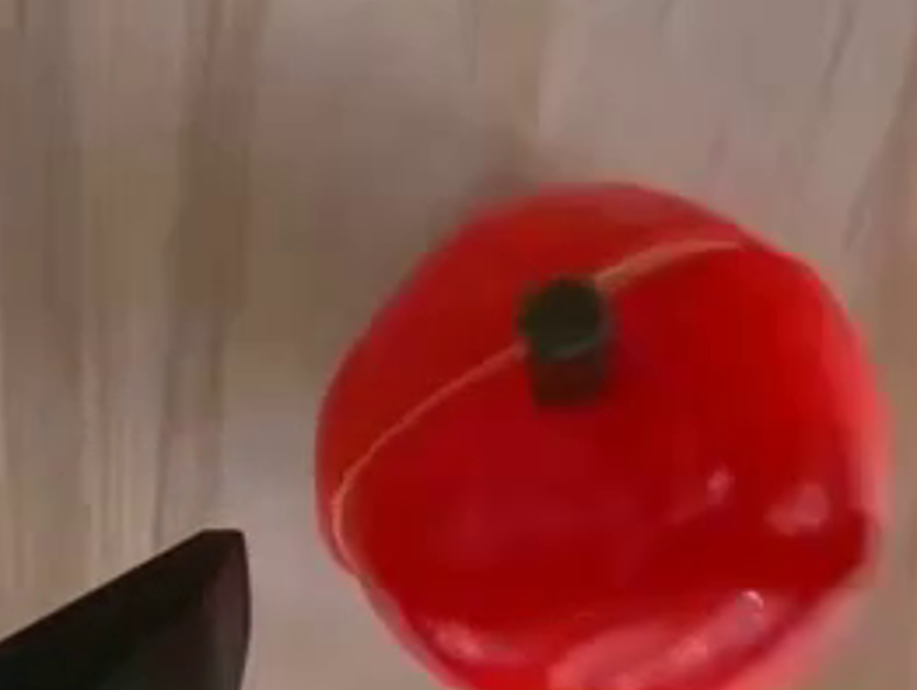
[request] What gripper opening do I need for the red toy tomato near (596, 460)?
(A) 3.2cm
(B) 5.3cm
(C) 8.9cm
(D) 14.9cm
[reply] (B) 5.3cm
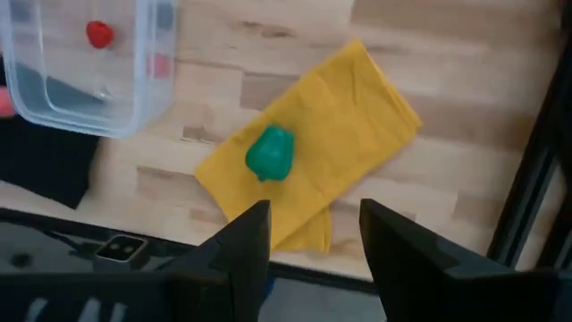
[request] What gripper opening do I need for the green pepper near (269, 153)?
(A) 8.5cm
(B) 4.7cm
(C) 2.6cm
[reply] (B) 4.7cm
